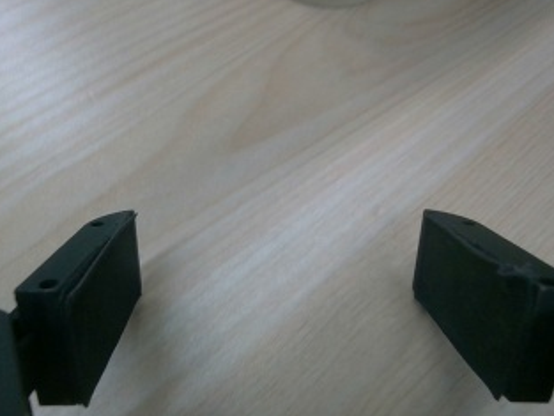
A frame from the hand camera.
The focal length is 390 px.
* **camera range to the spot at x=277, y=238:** 11.6 centimetres.
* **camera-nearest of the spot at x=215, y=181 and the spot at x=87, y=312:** The spot at x=87, y=312.
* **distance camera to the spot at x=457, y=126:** 14.2 centimetres.
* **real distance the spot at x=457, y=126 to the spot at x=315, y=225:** 6.7 centimetres.
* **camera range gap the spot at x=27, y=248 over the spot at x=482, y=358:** 3.4 centimetres.
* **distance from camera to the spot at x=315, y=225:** 11.9 centimetres.
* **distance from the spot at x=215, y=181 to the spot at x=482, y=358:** 8.5 centimetres.
